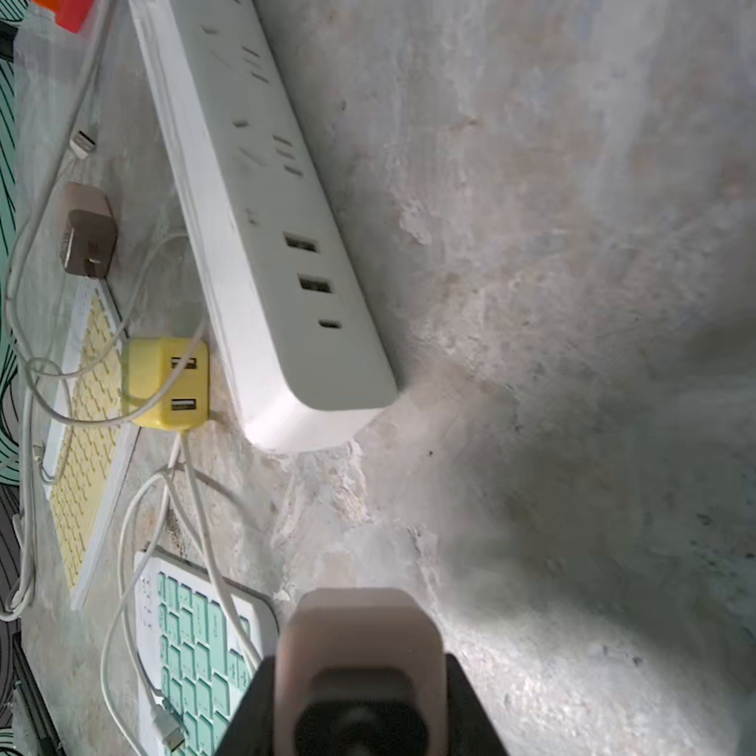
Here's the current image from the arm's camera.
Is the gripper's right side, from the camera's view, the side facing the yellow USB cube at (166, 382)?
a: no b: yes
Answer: a: no
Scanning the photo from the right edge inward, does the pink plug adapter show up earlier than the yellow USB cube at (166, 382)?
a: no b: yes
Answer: b: yes
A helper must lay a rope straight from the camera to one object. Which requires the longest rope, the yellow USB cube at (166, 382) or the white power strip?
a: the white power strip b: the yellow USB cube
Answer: b: the yellow USB cube
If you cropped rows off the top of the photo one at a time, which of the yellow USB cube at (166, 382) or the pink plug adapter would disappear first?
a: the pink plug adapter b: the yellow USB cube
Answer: b: the yellow USB cube
